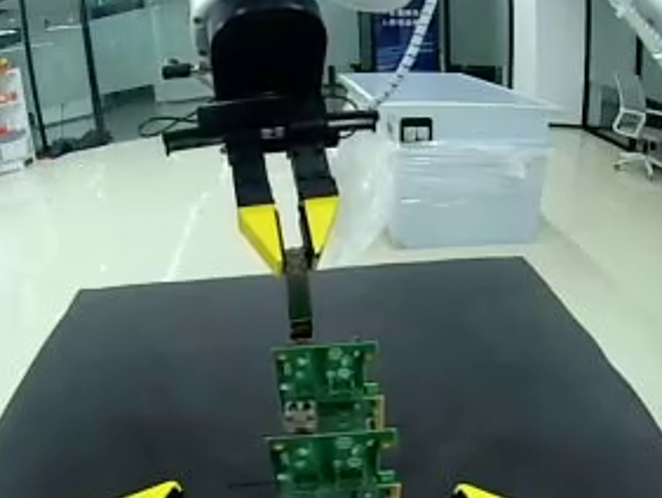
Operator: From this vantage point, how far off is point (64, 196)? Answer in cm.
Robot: 394.1 cm
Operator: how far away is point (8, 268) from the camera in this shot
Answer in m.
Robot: 2.707 m
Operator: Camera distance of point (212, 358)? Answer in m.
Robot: 0.538 m
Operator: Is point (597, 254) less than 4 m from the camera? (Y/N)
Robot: Y
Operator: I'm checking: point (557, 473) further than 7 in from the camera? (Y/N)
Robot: Y
